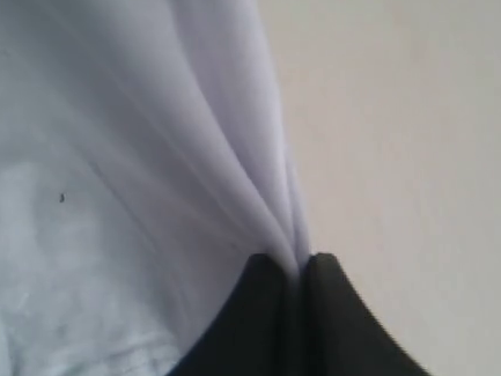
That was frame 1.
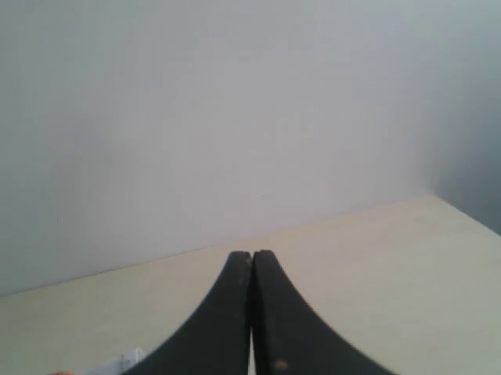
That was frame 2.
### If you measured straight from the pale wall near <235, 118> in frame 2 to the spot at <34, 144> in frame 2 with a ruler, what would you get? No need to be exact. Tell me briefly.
31 centimeters or so.

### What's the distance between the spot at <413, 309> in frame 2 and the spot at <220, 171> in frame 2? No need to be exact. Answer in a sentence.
That's roughly 35 centimeters.

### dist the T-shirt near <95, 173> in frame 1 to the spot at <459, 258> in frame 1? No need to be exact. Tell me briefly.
20 centimeters

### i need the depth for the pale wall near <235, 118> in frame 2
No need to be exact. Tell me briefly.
Looks like 62 centimeters.

